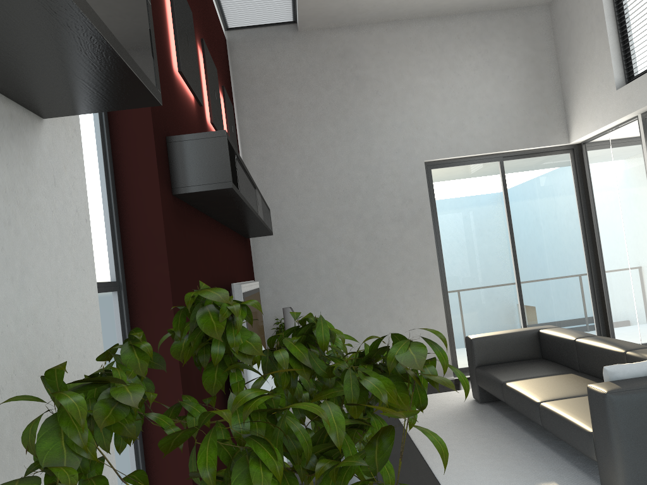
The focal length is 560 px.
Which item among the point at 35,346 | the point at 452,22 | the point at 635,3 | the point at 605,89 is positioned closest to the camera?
the point at 35,346

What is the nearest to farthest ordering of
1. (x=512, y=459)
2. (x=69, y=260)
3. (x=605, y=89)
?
1. (x=69, y=260)
2. (x=512, y=459)
3. (x=605, y=89)

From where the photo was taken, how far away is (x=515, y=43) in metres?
7.07

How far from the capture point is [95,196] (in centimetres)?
235

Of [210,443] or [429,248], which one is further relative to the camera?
[429,248]

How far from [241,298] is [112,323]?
1338 mm

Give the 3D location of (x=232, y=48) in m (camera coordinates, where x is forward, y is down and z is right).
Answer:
(6.95, -2.40, -1.13)

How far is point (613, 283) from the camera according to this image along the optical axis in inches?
264

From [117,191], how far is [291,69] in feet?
15.8

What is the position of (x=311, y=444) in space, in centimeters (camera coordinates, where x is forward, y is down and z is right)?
(63, 23, -1)

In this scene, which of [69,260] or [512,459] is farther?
[512,459]

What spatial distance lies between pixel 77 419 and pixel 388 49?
23.1 feet

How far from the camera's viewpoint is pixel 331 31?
7.00 m

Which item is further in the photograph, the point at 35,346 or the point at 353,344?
the point at 353,344

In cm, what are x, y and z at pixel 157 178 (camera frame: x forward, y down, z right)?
(259, -30, -77)

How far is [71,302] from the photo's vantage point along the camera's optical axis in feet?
4.82

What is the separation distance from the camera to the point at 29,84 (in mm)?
1203

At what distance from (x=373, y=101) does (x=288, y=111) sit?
1067 millimetres

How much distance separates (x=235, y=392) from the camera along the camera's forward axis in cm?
95

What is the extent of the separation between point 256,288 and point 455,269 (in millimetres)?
3168

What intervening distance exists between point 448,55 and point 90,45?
660cm

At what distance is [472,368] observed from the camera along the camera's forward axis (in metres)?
5.55

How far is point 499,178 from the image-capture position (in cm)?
707
